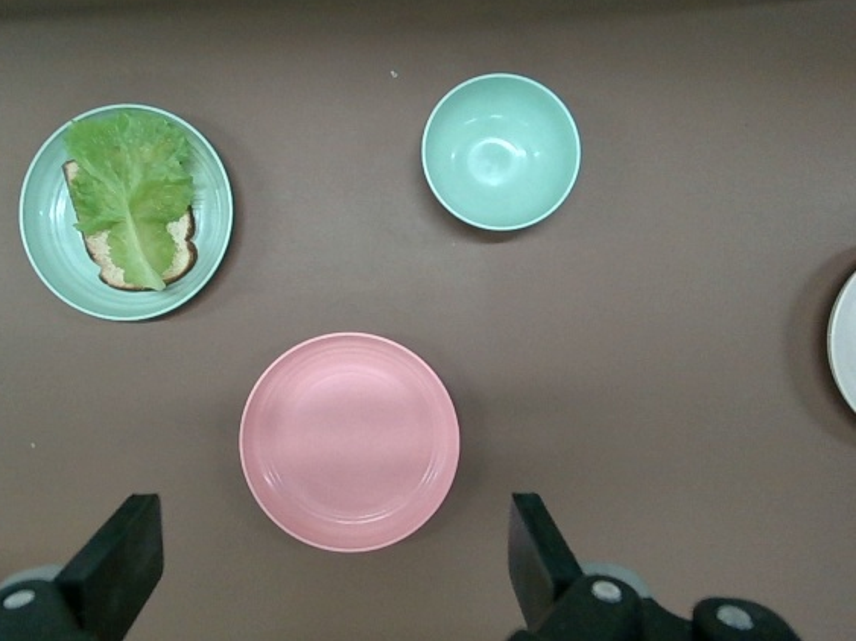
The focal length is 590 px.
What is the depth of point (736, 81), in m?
0.550
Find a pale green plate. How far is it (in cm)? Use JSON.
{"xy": [43, 239], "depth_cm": 54.6}
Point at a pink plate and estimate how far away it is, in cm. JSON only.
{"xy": [350, 439], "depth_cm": 54.9}
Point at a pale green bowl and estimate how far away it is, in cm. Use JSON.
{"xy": [502, 151], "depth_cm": 54.8}
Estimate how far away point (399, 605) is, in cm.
54.6
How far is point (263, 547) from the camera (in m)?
0.552
